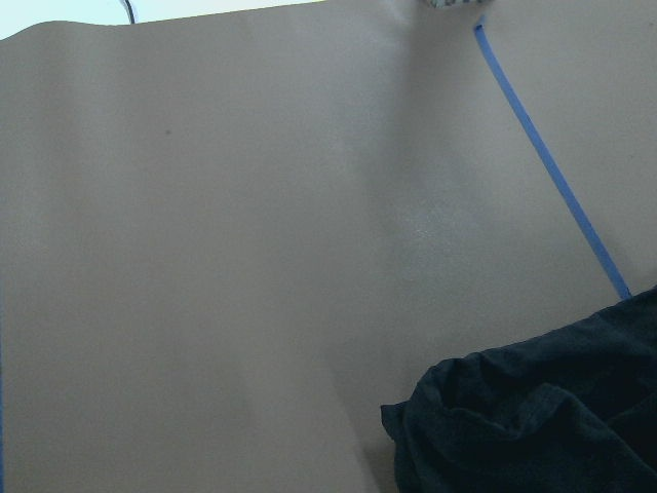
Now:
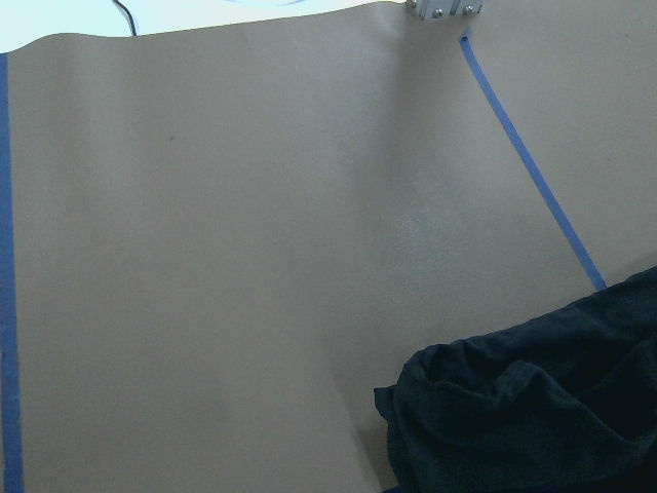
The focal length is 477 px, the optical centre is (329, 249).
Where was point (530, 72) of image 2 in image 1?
[548, 63]
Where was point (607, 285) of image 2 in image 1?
[631, 292]
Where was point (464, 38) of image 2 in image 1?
[479, 27]
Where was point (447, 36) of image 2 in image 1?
[460, 24]
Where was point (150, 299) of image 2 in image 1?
[142, 304]
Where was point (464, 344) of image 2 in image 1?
[480, 358]
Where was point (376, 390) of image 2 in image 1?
[383, 407]
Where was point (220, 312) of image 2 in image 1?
[216, 319]
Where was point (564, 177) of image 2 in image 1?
[585, 175]
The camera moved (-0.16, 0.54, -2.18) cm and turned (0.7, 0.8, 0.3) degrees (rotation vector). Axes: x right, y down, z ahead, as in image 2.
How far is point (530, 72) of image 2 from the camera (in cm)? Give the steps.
Match in image 1: (548, 63)
Lens distortion: small
Corrected for the turn = (548, 63) rotated by (-0.7, -0.8, -0.3) degrees = (538, 70)
Disparity in x = 538 - 530 = 8 px, too small to triangulate
Depth ≈ 44.7 cm
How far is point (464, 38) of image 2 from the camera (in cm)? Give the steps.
Match in image 1: (479, 27)
Lens distortion: small
Corrected for the turn = (479, 27) rotated by (-0.7, -0.8, -0.3) degrees = (470, 34)
Disparity in x = 470 - 464 = 6 px, too small to triangulate
Depth ≈ 45.5 cm
